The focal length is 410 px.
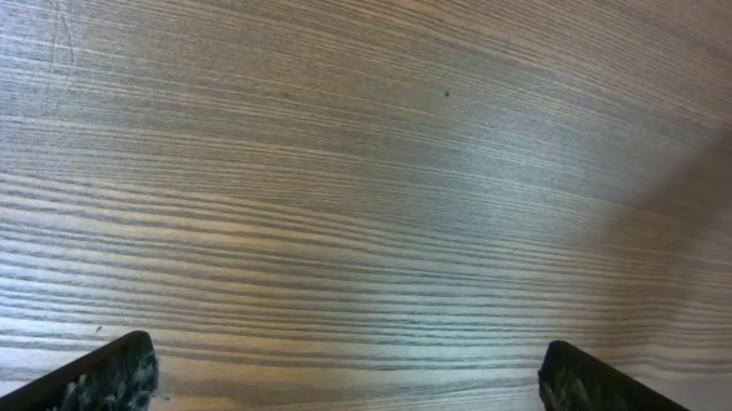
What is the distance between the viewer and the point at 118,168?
21.0 cm

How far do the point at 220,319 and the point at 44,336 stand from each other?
0.313 ft

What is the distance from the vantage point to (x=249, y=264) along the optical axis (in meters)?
0.250

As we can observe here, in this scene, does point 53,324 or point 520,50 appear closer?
point 53,324

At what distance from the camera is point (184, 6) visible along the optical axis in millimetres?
200

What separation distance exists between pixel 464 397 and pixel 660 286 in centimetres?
23.0

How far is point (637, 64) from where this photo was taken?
0.313m

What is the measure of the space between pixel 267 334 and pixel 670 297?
40.5cm

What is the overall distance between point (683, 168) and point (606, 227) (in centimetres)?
9.3

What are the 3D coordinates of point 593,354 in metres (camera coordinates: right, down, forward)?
(0.226, 0.148, 0.402)

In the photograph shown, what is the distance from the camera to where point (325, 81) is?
0.771 feet

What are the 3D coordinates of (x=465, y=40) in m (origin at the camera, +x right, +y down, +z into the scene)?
(0.062, -0.104, 0.258)

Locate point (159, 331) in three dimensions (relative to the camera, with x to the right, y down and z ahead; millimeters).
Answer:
(-127, 78, 243)

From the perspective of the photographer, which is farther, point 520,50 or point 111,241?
point 520,50

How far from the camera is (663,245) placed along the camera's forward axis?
15.31 inches

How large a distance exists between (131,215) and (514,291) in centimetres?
28.6

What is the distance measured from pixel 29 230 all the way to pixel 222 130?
11.2 cm

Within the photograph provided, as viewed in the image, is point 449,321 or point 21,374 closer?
point 21,374

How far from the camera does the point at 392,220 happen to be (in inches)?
10.91

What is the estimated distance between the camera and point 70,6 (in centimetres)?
18.5

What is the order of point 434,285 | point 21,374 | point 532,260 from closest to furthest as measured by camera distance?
point 21,374, point 434,285, point 532,260

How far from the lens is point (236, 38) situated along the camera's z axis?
21.3 centimetres

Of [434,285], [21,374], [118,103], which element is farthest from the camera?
[434,285]
